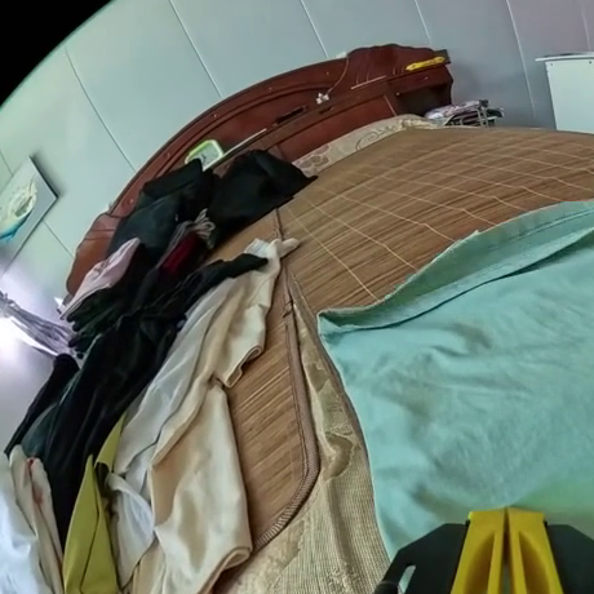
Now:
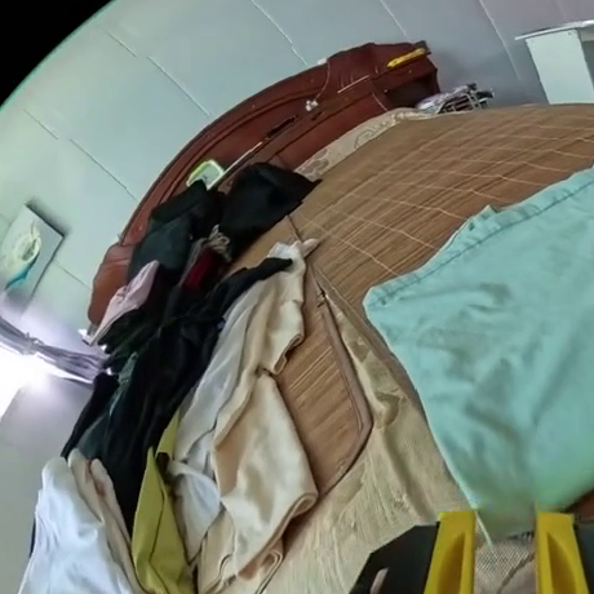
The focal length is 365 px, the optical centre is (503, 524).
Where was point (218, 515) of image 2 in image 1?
[151, 545]
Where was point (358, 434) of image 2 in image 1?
[302, 481]
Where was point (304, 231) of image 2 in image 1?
[287, 229]
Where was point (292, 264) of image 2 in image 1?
[267, 263]
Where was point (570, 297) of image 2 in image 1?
[557, 352]
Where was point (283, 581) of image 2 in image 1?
out of view
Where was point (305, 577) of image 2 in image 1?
out of view
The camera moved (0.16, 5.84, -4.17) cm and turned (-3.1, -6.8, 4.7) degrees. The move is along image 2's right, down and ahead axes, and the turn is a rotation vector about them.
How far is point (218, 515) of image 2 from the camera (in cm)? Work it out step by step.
Match in image 1: (151, 545)
Lens distortion: too large to triangulate
Depth ≈ 46.2 cm
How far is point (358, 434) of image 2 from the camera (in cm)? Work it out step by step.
Match in image 1: (302, 481)
Lens distortion: too large to triangulate
Depth ≈ 40.6 cm
